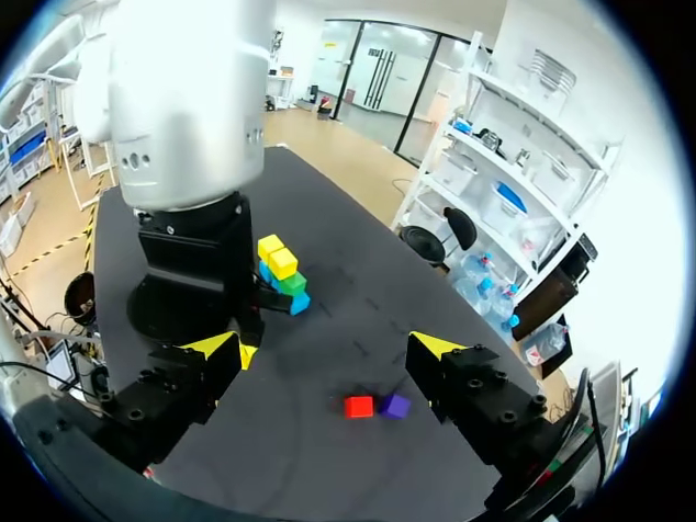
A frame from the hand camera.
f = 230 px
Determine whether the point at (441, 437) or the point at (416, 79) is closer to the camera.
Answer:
the point at (441, 437)
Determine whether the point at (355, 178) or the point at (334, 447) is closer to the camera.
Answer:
the point at (334, 447)
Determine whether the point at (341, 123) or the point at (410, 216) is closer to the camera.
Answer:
the point at (410, 216)
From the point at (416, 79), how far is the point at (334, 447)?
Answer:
12.2 ft
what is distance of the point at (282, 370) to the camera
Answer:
1.0 ft
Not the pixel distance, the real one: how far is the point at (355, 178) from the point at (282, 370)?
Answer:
7.6 ft
